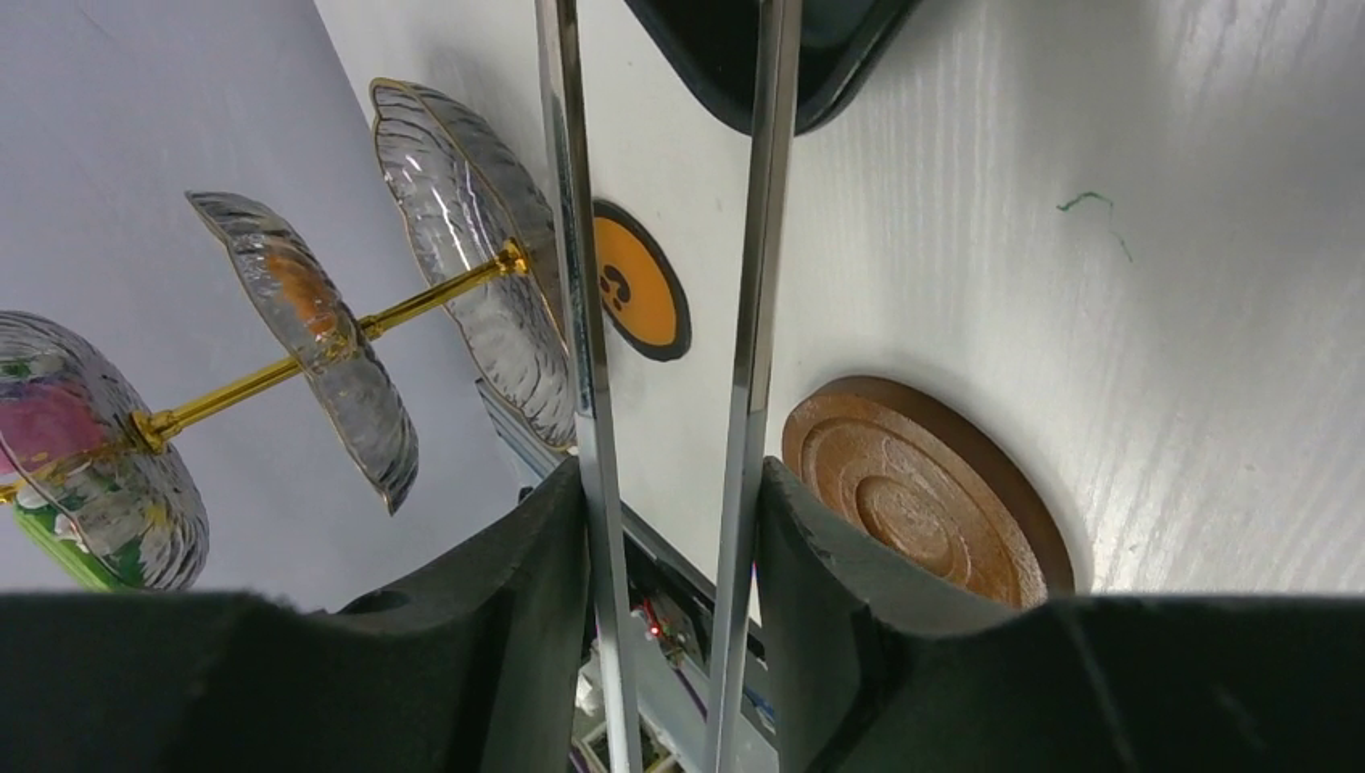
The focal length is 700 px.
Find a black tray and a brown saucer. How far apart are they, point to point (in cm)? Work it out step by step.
Black tray: pixel (718, 55), depth: about 17.9 cm
Brown saucer: pixel (902, 467), depth: about 21.6 cm
Difference in the image plane: about 12.5 cm
Depth difference = 21.6 - 17.9 = 3.7 cm
Straight-line distance = sqrt(difference in the image plane^2 + depth difference^2) = sqrt(12.5^2 + 3.7^2) = 13.0 cm
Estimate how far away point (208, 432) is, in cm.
65.5
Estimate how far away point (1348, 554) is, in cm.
13.1
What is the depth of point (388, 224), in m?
0.67
